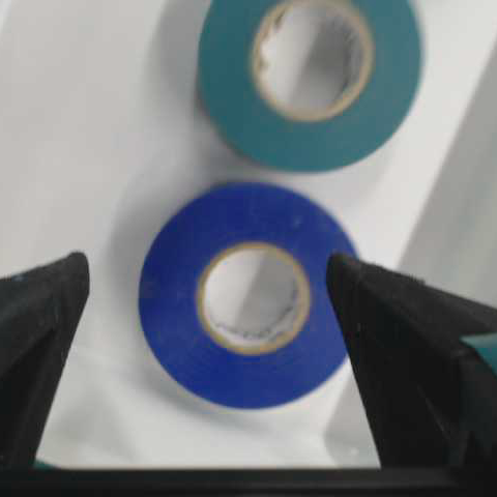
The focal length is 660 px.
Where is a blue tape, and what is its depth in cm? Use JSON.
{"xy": [174, 312], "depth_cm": 21.4}
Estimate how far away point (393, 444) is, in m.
0.13
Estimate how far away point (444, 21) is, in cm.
22.2
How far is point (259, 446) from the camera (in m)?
0.23
